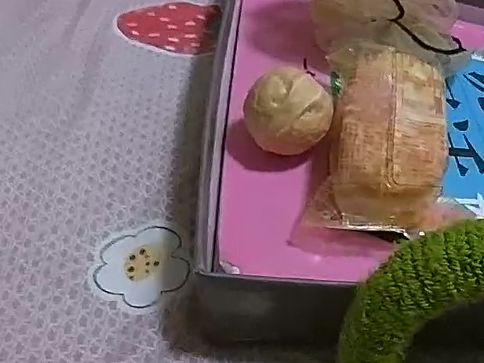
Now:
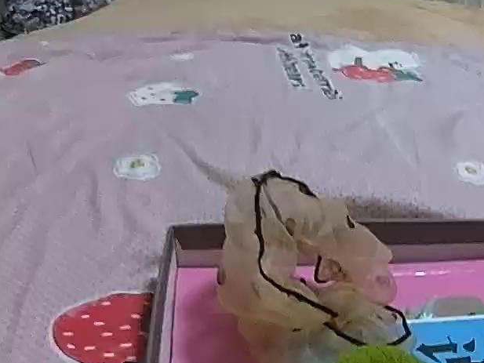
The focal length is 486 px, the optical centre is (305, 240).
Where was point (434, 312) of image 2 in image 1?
out of view
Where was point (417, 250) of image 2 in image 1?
[469, 10]
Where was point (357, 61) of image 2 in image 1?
out of view
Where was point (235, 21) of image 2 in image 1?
out of view
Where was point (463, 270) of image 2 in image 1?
out of view
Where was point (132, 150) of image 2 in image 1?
out of view
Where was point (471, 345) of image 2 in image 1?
out of view
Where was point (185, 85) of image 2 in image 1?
out of view
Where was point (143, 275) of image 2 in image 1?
out of view
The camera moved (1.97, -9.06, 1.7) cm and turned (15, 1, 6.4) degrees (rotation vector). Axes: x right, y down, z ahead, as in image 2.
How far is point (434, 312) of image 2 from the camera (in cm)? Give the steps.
In image 1: out of view, so can't triangulate
Depth ≈ 26.7 cm
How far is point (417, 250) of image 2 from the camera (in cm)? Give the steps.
In image 1: (469, 10)
Lens distortion: too large to triangulate
Depth ≈ 29.7 cm
